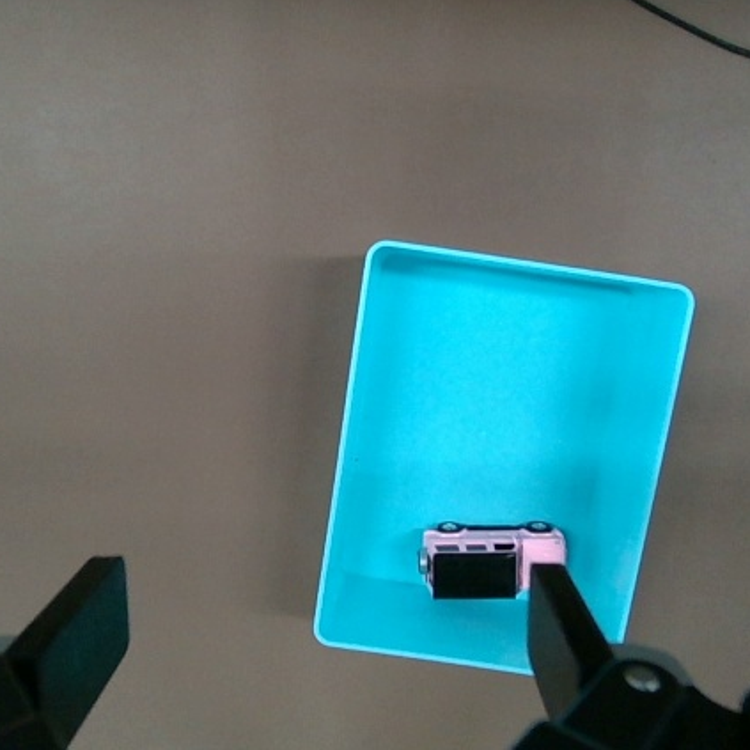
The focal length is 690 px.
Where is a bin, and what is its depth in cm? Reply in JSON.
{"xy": [390, 431], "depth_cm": 60.7}
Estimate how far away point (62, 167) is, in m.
0.595
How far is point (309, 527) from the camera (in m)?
0.627
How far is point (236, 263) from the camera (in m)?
0.599
